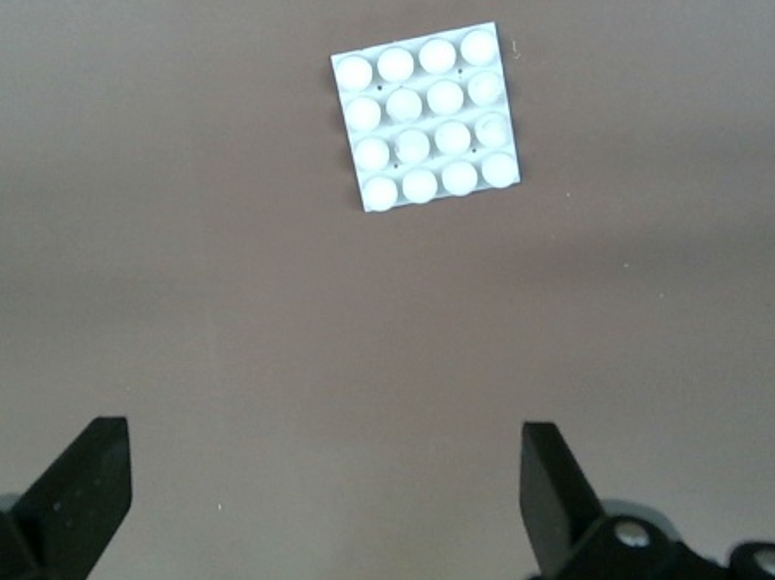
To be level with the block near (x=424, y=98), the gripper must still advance 14 inches.
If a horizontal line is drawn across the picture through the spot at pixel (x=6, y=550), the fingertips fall above it.
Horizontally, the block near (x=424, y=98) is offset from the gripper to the right.
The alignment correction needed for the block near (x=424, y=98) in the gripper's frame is 2 inches to the right and 4 inches up.
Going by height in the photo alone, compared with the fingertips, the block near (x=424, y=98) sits higher.
